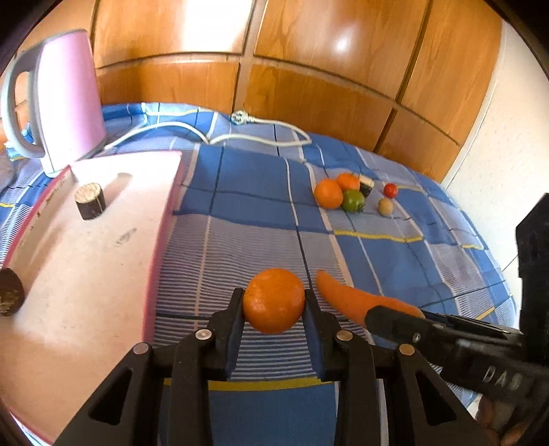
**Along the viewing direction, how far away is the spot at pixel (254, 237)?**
20.2 cm

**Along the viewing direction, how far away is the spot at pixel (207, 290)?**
15.2 cm

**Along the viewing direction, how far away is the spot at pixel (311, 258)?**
20.1 cm

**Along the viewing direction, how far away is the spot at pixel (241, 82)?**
35.1 cm

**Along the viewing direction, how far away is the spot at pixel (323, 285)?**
16.7 cm

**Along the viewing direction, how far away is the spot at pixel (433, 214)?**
34.1 cm

